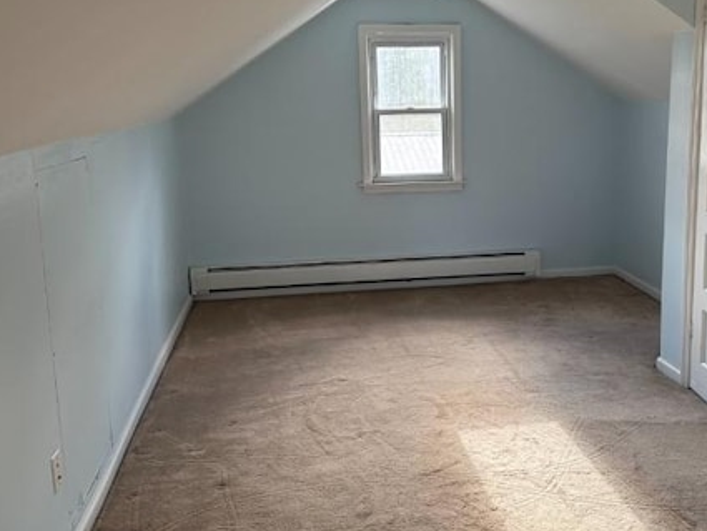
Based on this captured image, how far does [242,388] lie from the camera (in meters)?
3.64

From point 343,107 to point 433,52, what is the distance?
2.48 ft

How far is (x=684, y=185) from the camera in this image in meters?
3.23

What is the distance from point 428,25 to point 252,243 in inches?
77.1

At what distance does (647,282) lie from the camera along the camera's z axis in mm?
4899

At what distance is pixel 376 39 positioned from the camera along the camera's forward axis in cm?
491

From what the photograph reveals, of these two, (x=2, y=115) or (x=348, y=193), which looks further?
(x=348, y=193)

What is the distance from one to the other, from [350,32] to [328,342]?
2132 mm

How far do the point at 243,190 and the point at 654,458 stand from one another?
3266 mm

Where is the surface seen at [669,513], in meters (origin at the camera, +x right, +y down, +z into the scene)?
(1.06, 0.83, 2.41)

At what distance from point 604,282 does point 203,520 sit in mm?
3632

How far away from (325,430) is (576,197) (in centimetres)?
301

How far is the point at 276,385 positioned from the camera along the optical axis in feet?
12.0

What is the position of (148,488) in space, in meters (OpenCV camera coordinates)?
(-0.74, 0.81, 2.77)

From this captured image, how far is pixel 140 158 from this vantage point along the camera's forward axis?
11.8 feet

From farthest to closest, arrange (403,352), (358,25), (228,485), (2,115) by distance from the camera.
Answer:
(358,25) > (403,352) > (228,485) > (2,115)

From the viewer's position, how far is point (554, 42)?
4683 mm

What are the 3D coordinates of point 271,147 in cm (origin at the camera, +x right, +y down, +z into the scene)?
(-56, -82, 503)

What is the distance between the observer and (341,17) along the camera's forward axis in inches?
191

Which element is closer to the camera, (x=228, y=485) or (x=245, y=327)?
(x=228, y=485)

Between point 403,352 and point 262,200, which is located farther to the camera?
point 262,200

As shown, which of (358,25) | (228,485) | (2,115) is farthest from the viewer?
(358,25)

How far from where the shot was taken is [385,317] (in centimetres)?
465
